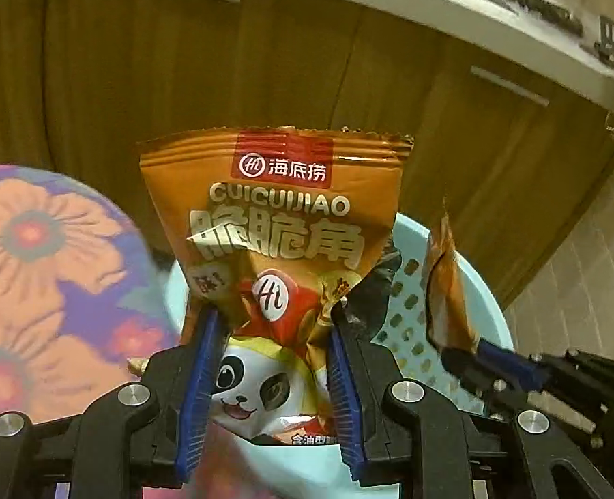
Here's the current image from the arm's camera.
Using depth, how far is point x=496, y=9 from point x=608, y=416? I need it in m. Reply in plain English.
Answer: Measured point to point, point x=496, y=9 and point x=608, y=416 are 0.598 m apart.
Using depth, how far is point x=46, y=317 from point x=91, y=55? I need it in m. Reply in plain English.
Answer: Measured point to point, point x=46, y=317 and point x=91, y=55 are 0.664 m apart.
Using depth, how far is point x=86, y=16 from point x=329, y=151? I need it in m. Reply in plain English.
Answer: Measured point to point, point x=86, y=16 and point x=329, y=151 are 0.738 m apart.
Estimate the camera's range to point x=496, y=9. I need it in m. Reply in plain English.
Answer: Point x=496, y=9 is at a depth of 0.525 m.
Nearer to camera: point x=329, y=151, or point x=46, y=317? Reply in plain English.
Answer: Of the two, point x=329, y=151 and point x=46, y=317, the one nearest the camera is point x=329, y=151.
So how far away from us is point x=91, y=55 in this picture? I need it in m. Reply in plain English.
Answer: Seen from the camera, point x=91, y=55 lies at a depth of 0.643 m.
